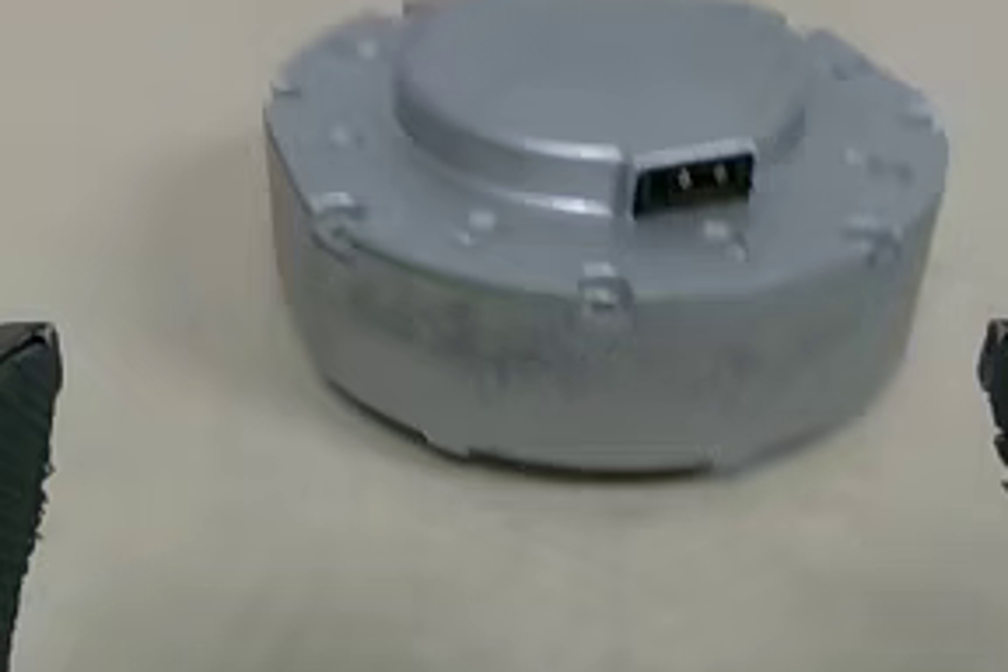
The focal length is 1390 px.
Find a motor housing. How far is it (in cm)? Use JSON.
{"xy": [593, 348], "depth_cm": 16.8}
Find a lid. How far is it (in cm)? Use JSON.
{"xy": [600, 264], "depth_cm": 16.8}
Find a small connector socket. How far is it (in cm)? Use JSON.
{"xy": [694, 176], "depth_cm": 17.5}
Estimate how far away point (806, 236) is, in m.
0.173
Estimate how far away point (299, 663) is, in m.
0.152
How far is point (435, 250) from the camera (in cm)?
17.2
